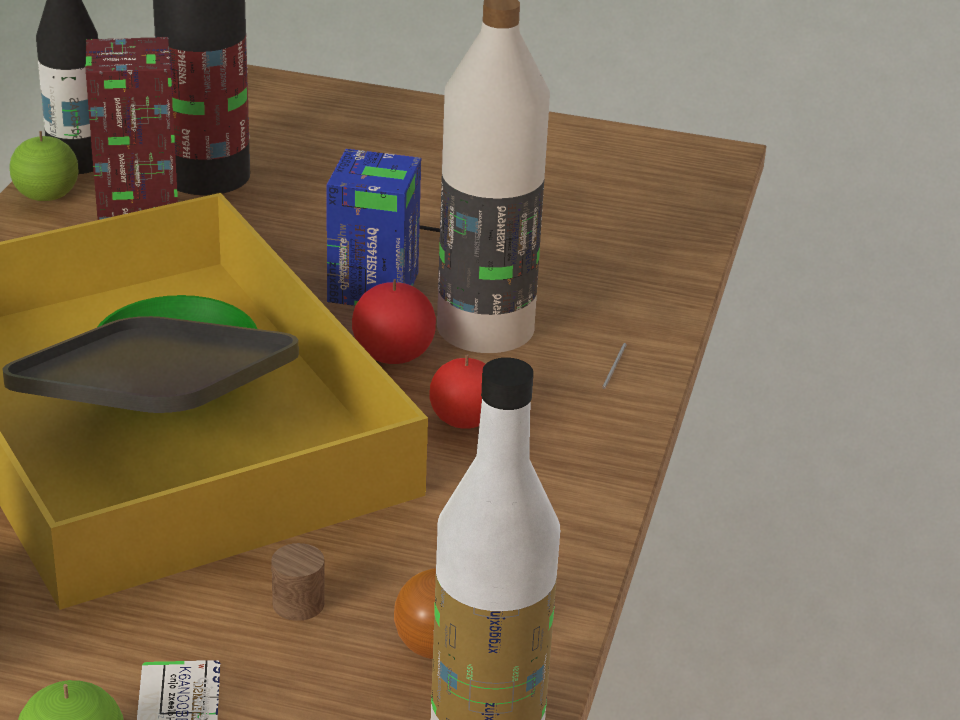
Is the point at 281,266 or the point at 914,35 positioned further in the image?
the point at 914,35

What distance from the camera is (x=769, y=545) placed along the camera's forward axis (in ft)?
8.832

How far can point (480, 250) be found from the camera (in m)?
1.618

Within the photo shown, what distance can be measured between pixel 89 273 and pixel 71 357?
179 millimetres

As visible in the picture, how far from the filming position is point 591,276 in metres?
1.792

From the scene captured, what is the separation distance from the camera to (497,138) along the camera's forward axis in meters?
1.559

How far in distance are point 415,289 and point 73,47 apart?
0.465m

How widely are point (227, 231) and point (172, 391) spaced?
12.52 inches

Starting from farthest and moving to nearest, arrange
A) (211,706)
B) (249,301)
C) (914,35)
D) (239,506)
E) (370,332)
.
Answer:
(914,35)
(249,301)
(370,332)
(239,506)
(211,706)

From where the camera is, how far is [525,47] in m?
1.557

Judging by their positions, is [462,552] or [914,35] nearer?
[462,552]

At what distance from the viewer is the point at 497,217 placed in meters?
1.600

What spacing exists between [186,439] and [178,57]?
0.448 metres

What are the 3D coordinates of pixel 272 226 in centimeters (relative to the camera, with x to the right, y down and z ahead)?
(-20.2, -13.0, 184.7)

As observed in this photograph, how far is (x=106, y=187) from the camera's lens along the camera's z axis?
172.3 cm

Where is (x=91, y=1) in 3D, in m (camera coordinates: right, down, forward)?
(-0.859, -0.793, 4.198)

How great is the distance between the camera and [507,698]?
1.202 m
